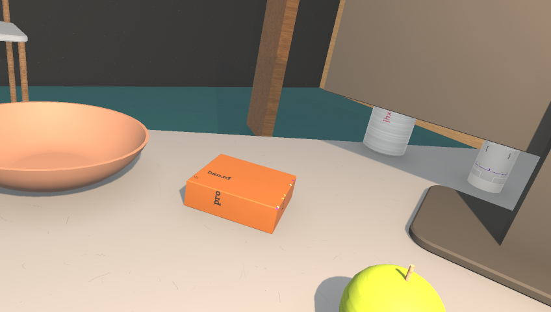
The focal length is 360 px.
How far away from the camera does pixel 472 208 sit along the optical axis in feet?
1.406

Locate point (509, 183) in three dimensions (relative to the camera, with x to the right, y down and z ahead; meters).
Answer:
(0.368, 0.043, 0.569)

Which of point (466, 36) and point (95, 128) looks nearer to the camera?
point (466, 36)

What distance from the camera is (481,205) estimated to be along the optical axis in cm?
44.5

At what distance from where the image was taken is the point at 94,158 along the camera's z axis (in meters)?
0.376

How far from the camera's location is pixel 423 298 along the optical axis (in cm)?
19.7

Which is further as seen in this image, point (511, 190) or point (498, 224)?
point (511, 190)

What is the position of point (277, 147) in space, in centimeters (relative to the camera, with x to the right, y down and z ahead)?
(0.2, -1.3, 52.0)

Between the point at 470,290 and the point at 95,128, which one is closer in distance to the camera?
the point at 470,290

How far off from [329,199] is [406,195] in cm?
11.3

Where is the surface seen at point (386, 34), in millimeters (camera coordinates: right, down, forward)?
(120, -131, 391)

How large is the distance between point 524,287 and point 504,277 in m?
0.015

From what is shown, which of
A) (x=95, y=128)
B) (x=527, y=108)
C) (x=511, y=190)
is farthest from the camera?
(x=511, y=190)

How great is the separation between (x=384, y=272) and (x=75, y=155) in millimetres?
324

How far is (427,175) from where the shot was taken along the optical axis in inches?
21.00

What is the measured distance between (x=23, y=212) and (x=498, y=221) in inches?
18.43

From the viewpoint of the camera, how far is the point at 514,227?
349 mm

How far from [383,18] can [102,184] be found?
0.333 m

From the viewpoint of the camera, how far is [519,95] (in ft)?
1.126

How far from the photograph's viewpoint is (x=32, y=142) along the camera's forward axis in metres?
0.372

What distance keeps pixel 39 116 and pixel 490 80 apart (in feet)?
1.516

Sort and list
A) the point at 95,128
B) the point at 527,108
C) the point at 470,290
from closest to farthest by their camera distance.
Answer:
the point at 470,290, the point at 527,108, the point at 95,128

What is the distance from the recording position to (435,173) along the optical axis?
1.795 ft
